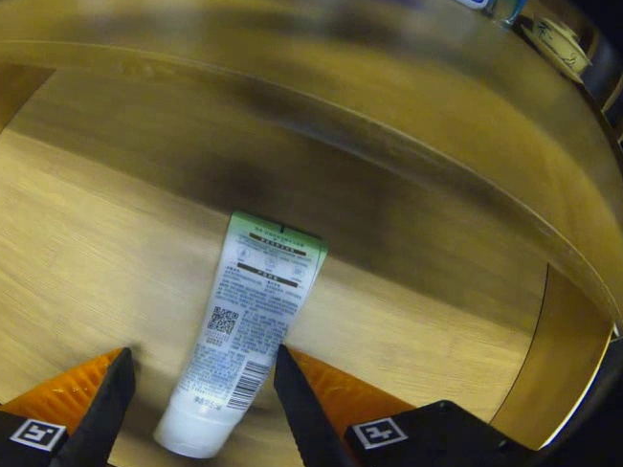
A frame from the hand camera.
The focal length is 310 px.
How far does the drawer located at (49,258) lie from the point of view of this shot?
130 millimetres
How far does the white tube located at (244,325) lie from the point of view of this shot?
143 millimetres
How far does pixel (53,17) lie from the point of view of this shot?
54 millimetres
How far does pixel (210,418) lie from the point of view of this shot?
122 millimetres
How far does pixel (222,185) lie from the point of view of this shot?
178 millimetres
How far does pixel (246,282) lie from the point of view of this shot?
148 millimetres
